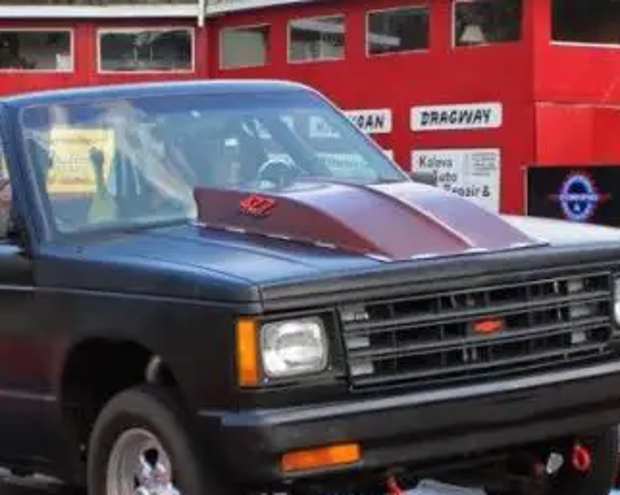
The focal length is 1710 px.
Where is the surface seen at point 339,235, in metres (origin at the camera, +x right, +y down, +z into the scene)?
(0.10, -0.04, 5.97)

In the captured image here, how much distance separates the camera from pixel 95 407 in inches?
256

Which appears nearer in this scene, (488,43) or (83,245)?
(83,245)

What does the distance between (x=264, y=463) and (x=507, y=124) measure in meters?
30.7

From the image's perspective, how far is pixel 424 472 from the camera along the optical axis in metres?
6.00

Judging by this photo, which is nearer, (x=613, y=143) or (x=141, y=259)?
(x=141, y=259)

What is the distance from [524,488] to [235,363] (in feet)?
5.94

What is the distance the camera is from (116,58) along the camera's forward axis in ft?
137

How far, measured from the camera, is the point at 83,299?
6.21m

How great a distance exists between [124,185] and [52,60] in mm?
35678

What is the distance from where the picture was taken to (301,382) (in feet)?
18.2

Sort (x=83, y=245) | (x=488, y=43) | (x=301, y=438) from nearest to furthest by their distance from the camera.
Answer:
1. (x=301, y=438)
2. (x=83, y=245)
3. (x=488, y=43)

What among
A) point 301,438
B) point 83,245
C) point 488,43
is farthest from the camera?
point 488,43

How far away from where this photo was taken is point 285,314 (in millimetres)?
5532

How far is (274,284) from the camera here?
5.53 metres

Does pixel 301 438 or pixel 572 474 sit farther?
pixel 572 474

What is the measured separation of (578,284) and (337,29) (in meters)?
33.8

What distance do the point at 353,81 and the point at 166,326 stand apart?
3362 centimetres

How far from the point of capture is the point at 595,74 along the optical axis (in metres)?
36.3

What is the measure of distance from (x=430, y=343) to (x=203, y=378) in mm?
789

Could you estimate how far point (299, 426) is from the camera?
17.9 ft

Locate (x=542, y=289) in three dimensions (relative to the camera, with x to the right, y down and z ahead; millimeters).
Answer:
(818, 151, 6093)

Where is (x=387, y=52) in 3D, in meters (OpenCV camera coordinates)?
(1.73, -4.33, 38.46)
